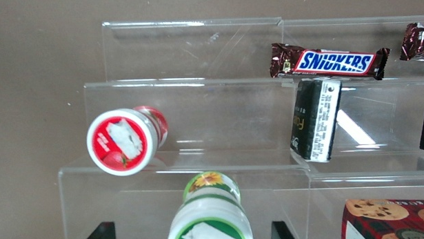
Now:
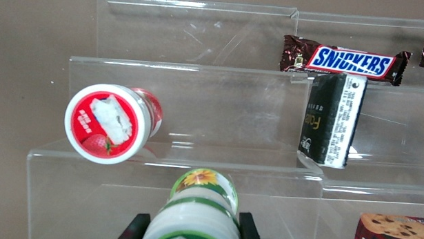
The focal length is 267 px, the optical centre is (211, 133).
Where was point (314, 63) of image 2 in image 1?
[301, 66]
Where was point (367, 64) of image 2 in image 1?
[350, 63]
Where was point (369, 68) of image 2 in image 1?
[352, 66]
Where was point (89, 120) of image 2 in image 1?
[106, 141]
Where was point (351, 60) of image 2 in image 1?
[335, 60]
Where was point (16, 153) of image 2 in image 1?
[43, 169]
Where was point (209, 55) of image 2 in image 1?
[205, 68]
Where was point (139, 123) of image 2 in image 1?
[147, 139]
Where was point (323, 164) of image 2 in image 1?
[309, 159]
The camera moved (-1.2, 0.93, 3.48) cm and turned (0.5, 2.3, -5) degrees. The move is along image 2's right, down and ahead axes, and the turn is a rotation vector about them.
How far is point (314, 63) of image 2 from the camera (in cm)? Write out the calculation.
Match in image 1: (301, 66)
Lens distortion: small
Corrected for the turn = (301, 66) rotated by (-0.5, -2.3, 5) degrees = (294, 77)
Disparity in x = 294 - 314 = -20 px
Pixels from centre = 294 - 211 = 83 px
Depth = (focal length × move right - pixels from centre × move ahead) / disparity = (267 × (-1.2) - 83 × 3.48) / (-20) = (-320.4 - 288.84) / (-20) = -609.24 / (-20) = 30.5 cm
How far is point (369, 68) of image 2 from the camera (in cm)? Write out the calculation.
Match in image 1: (352, 66)
Lens distortion: small
Corrected for the turn = (352, 66) rotated by (-0.5, -2.3, 5) degrees = (343, 82)
Disparity in x = 343 - 369 = -26 px
Pixels from centre = 343 - 211 = 132 px
Depth = (focal length × move right - pixels from centre × move ahead) / disparity = (267 × (-1.2) - 132 × 3.48) / (-26) = (-320.4 - 459.36) / (-26) = -779.76 / (-26) = 30.0 cm
